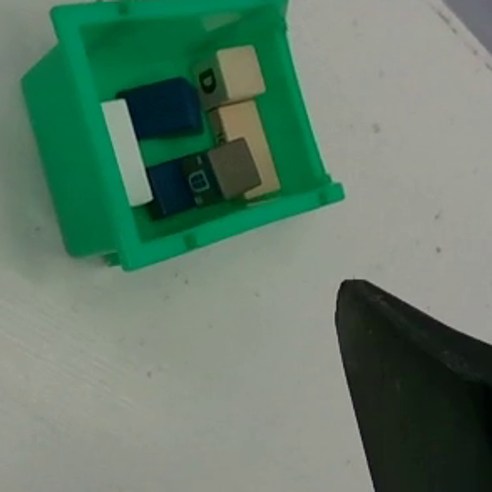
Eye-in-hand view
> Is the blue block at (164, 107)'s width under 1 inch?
Nope
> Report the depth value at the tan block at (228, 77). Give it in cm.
37.4
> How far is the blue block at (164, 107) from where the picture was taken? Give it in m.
0.361
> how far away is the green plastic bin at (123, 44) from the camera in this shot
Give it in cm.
33.7
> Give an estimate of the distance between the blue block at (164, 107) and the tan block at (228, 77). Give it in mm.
43
